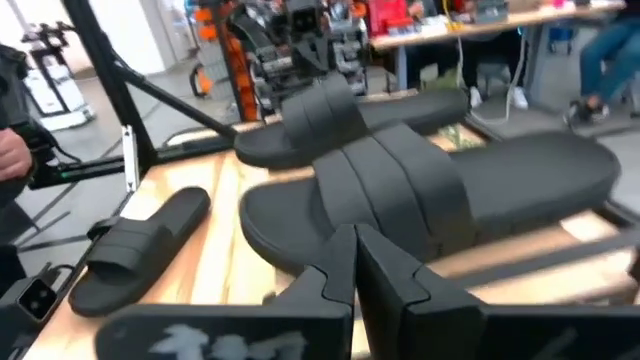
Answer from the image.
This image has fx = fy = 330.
Input: Distance of the spot at pixel (x=154, y=67) from the lens? A rough figure will do. Write numbers in words.
Output: Four hundred forty-eight centimetres
Input: i need the depth for the spot at pixel (x=613, y=302)
A rough figure will do. Write numbers in words.
Output: Thirty-two centimetres
Input: In this photo, does the spot at pixel (x=281, y=153) lie less than 62 centimetres from the point the shot was taken from?
Output: Yes
Input: Hey, which is nearer the camera, the spot at pixel (x=291, y=294) or the spot at pixel (x=186, y=59)?
Output: The spot at pixel (x=291, y=294)
Input: Estimate depth: the spot at pixel (x=108, y=136). A rough figure will do. Write numbers in words.
Output: Three hundred fourteen centimetres
Input: how far is it the spot at pixel (x=291, y=294) to the spot at pixel (x=108, y=136)
A rough figure will do. Write numbers in words.
Output: Three hundred seventy-five centimetres
